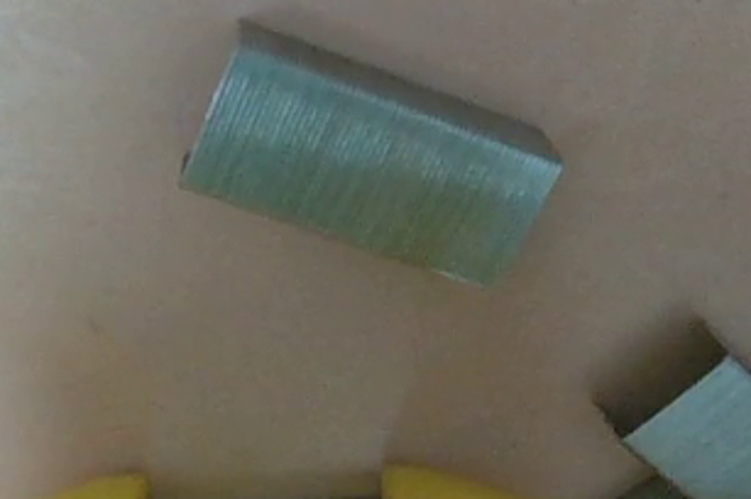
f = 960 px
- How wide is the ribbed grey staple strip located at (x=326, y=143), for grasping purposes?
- That'd be about 0.013 m.
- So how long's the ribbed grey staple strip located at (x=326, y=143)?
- It measures roughly 0.026 m.
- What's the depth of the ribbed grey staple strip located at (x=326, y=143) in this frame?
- It's 0.070 m away.
